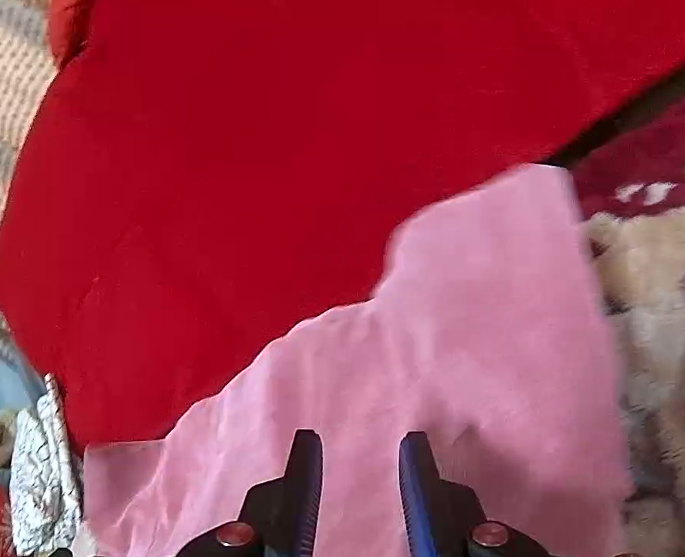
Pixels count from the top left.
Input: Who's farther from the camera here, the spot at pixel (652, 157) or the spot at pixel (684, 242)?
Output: The spot at pixel (652, 157)
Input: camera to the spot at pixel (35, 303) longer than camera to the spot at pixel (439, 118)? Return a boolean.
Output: True
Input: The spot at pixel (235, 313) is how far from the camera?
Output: 19.0 inches
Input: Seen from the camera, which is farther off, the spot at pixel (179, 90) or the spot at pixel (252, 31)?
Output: The spot at pixel (179, 90)
